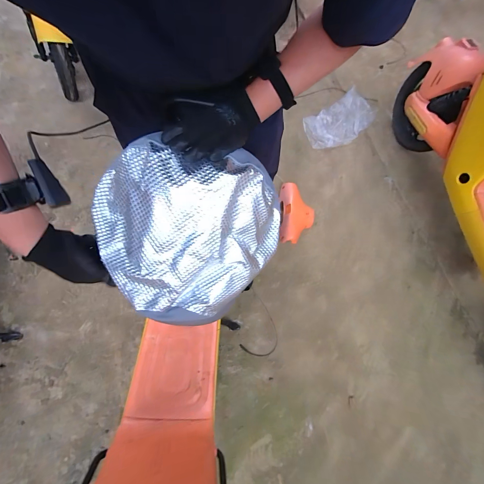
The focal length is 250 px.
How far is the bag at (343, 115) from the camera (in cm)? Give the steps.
Edges: (309, 142), (370, 105)
Real size ≈ 39.8 cm
Size in pixels = √((370 - 309)² + (142 - 105)²) = 71 px
Distance from the camera = focal length × real size / size in pixels = 250 × 39.8 / 71 = 140.1 cm
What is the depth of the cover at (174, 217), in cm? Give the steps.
Edges: (158, 133), (160, 322)
Real size ≈ 33.6 cm
Size in pixels = √((160 - 158)² + (322 - 133)²) = 189 px
Distance from the camera = focal length × real size / size in pixels = 250 × 33.6 / 189 = 44.4 cm
